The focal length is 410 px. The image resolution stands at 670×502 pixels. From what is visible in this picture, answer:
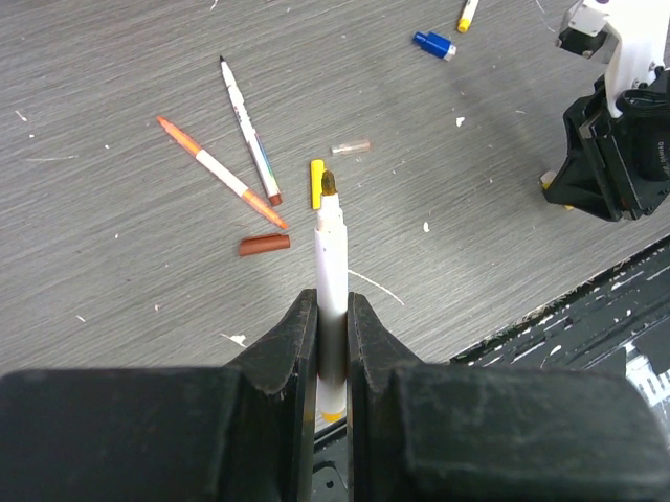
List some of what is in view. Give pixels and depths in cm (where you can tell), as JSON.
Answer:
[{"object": "white pen", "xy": [331, 246], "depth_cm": 11.2}, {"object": "table", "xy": [503, 251], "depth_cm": 38.1}, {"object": "yellow cap", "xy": [316, 183]}, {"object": "orange pen", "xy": [220, 173], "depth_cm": 33.5}]

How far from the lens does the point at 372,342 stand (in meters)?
0.095

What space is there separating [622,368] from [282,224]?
0.350 meters

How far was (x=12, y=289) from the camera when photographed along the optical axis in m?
0.310

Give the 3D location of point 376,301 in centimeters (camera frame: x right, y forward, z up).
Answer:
(3.5, 35.7, -4.3)

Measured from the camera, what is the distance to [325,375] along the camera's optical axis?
0.127 meters

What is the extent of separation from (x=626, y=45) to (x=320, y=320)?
26.4 cm

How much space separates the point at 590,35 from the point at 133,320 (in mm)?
378

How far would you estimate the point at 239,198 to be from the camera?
13.49 inches

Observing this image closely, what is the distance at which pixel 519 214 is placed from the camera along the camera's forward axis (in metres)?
0.386

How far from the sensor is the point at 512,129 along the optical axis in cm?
39.1

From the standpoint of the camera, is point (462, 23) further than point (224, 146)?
Yes

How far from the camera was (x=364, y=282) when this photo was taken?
357 millimetres

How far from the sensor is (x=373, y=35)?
1.222ft

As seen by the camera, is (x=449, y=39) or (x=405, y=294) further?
(x=449, y=39)

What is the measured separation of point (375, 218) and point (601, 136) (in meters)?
0.176

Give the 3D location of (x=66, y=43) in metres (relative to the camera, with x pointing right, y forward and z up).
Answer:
(-0.218, 0.328, 0.169)
